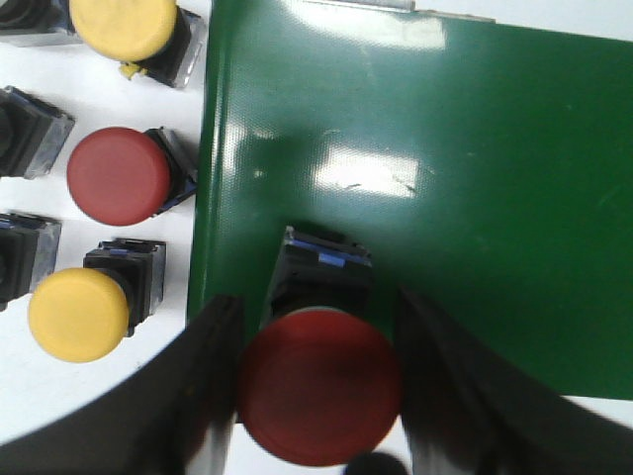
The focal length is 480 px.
The point at (85, 291) and the point at (468, 387) differ in depth, and the closer of them is the point at (468, 387).
The depth of the point at (591, 219) exceeds that of the point at (167, 419) by 13.4 cm.
Comparing the point at (463, 390) and the point at (7, 384), the smaller distance from the camera belongs to the point at (463, 390).
Judging by eye, the point at (174, 142) is 23.7 cm from the camera.
The distance separating the point at (85, 291) and the point at (468, 387) is roughly 15.8 cm.
